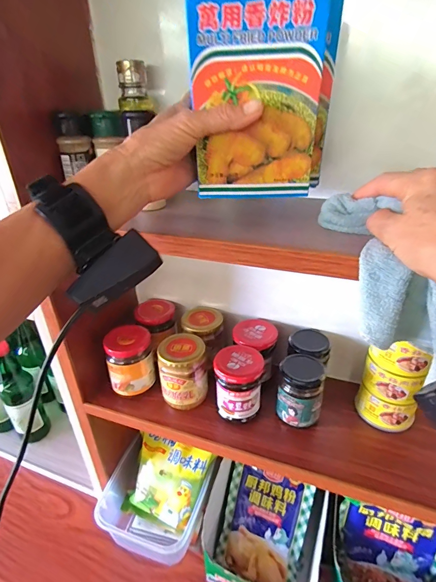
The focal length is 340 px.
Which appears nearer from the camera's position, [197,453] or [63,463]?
[197,453]

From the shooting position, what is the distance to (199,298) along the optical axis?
56.2cm

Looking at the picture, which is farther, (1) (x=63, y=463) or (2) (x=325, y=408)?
(1) (x=63, y=463)

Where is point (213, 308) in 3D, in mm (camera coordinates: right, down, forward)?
(-8, 29, 556)

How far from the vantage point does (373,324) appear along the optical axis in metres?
0.25

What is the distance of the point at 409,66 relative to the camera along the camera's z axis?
34.6cm

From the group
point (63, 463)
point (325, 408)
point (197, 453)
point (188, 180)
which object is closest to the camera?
point (188, 180)

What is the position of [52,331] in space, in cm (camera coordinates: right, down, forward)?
(-21.7, 5.4, 44.7)

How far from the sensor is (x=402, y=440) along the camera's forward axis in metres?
0.44

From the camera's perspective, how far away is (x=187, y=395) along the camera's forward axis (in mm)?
469

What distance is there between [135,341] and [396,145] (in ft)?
1.30

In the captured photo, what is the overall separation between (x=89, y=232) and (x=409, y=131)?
1.072ft

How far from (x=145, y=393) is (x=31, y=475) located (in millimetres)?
413

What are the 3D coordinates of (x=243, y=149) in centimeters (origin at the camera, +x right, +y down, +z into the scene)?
(2.3, -12.7, 30.5)

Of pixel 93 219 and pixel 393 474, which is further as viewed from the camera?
pixel 393 474

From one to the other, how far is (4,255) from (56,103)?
251 millimetres

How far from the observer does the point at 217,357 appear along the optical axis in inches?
17.67

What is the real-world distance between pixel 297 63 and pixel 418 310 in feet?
0.69

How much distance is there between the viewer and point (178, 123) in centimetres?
27.6

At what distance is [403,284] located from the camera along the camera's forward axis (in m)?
0.24

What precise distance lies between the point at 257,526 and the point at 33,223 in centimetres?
55.9

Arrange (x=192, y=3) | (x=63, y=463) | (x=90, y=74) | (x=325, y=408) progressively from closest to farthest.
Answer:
1. (x=192, y=3)
2. (x=90, y=74)
3. (x=325, y=408)
4. (x=63, y=463)

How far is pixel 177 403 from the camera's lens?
47.7 cm
